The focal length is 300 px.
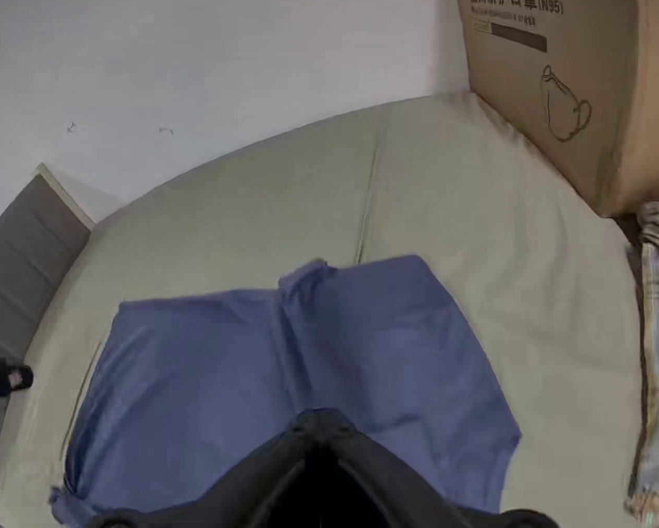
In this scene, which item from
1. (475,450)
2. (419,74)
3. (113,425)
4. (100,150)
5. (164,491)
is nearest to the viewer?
(475,450)

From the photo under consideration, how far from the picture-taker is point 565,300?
10.47 inches

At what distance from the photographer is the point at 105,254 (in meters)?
0.739

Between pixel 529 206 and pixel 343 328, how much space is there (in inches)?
12.79

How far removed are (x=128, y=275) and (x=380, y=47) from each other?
86.3cm

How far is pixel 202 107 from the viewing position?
2.508 feet

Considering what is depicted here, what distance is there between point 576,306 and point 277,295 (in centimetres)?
37.5

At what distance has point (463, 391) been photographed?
0.805ft

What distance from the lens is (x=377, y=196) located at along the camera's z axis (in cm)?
47.9

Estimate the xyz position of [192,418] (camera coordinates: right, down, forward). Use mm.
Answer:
(-167, 185, 301)

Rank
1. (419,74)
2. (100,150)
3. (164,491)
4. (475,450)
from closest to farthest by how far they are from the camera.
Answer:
1. (475,450)
2. (164,491)
3. (419,74)
4. (100,150)

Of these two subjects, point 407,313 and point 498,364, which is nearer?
point 498,364

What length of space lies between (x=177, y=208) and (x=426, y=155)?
62.6 centimetres

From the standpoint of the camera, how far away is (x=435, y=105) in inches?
26.91

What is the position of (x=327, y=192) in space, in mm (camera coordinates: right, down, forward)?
(-3, -131, 528)

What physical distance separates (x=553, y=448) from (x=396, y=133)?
628 millimetres

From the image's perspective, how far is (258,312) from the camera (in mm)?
383

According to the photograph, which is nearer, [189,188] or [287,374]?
[287,374]

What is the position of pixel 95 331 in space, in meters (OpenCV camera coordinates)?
(-0.508, 0.136, 0.497)

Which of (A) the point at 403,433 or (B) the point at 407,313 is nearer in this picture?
(A) the point at 403,433

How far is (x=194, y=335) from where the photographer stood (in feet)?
1.283

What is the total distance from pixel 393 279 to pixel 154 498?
0.405m

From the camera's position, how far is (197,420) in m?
0.297
